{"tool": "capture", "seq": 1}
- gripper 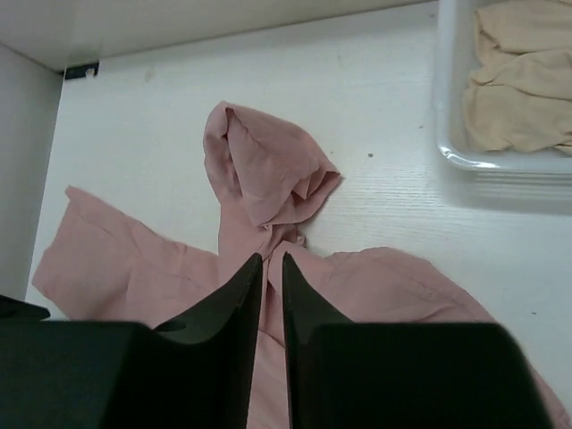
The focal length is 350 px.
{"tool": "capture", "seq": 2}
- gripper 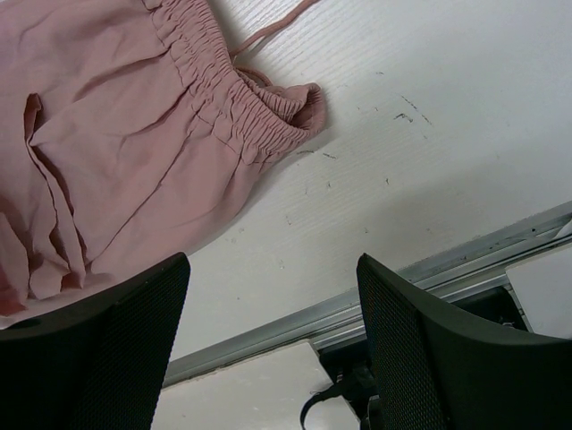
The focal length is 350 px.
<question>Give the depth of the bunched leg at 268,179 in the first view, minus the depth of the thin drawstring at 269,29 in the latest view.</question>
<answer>146 millimetres</answer>
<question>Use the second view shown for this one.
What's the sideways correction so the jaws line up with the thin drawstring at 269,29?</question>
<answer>left: 9 millimetres</answer>
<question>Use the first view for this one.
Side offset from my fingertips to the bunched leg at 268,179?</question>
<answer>left: 17 millimetres</answer>
